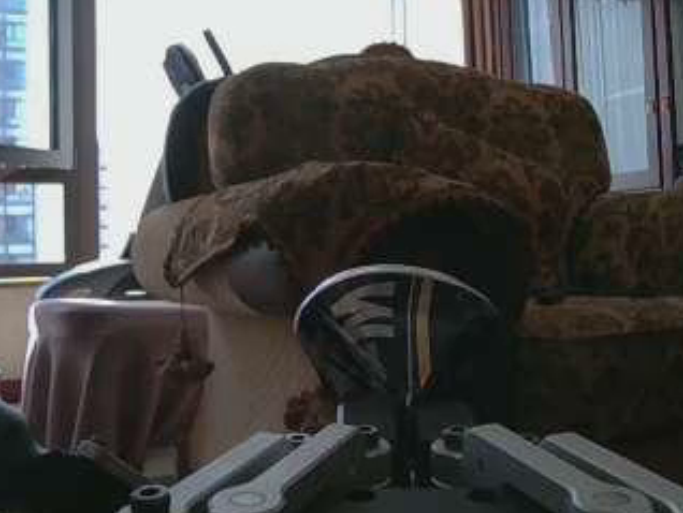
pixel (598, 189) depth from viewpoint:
6.3 feet.
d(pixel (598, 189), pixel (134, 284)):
4.4 feet.
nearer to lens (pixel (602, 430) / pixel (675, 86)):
Pixel (602, 430).
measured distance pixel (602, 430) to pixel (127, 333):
3.7 feet.
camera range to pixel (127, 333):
6.2 feet.
